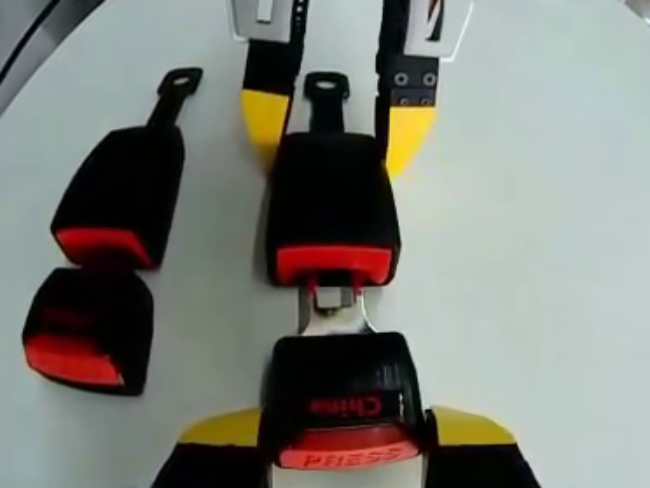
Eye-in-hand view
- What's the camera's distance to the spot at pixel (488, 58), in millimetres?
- It's about 266 millimetres away.
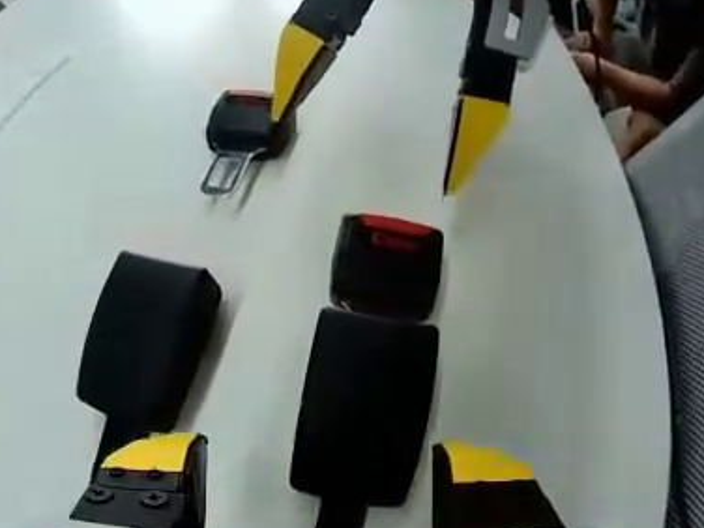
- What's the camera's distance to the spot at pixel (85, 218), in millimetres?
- It's about 203 millimetres away.
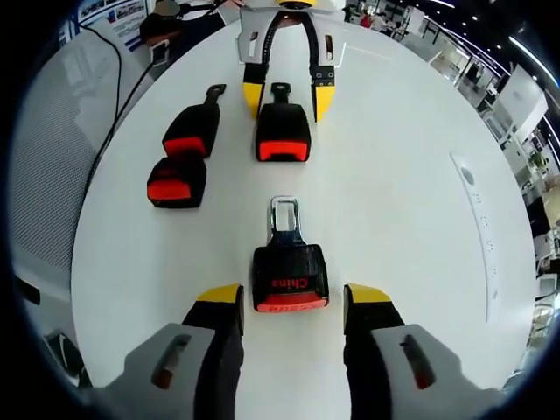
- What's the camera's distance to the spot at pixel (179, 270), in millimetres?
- It's about 127 millimetres away.
